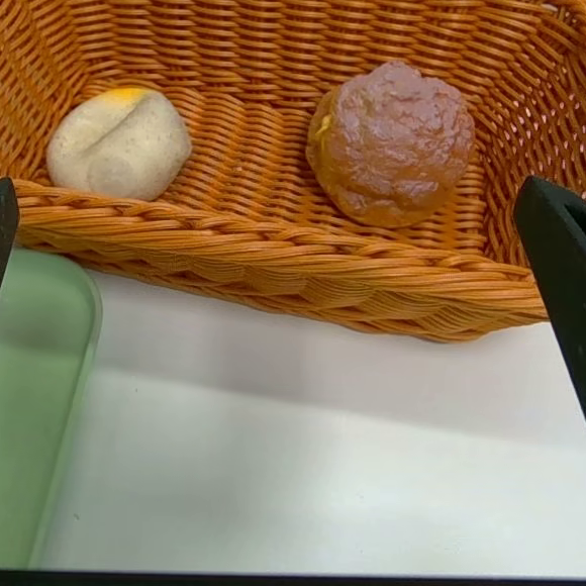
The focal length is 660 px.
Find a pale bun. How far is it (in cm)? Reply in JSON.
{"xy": [120, 141], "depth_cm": 29.3}
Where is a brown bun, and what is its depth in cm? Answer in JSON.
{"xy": [390, 139], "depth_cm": 28.2}
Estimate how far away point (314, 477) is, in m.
0.26
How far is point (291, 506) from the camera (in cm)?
25.3
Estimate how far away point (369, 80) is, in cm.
29.8
